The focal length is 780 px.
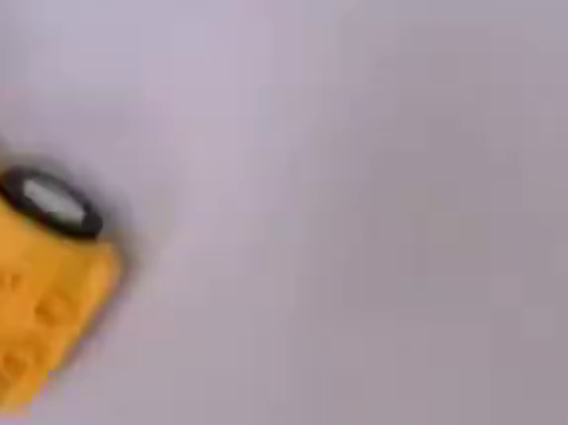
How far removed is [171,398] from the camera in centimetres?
22.4

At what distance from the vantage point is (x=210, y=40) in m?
0.205

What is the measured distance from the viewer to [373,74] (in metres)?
0.201

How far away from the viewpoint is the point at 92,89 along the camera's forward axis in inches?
8.29

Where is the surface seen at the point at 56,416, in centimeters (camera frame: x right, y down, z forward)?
(-6.5, 5.9, 23.0)

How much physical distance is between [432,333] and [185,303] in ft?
0.226

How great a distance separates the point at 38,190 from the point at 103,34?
43 millimetres

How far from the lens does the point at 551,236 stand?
0.664 ft

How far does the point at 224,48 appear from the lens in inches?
8.05

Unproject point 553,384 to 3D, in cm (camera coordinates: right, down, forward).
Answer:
(7.6, 4.9, 21.0)

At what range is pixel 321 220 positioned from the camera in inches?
8.25

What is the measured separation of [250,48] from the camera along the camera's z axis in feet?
0.668

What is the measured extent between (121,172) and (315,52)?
6.0cm

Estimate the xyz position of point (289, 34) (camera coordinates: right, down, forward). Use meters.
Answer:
(0.002, -0.044, 0.202)

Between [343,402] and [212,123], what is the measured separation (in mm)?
85

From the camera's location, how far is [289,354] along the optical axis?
0.218 metres

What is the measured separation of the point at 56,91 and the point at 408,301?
10.7 cm
